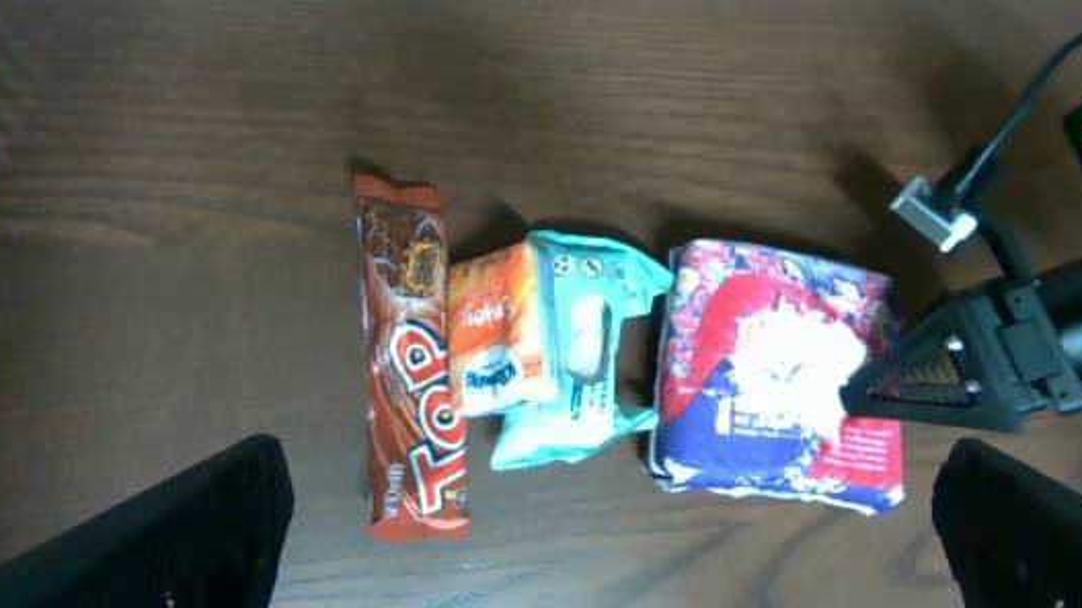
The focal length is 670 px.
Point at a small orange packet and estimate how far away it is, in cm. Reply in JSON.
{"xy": [501, 374], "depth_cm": 30.4}
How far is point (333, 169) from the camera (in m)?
0.357
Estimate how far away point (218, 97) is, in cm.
35.0
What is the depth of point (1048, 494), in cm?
7.5
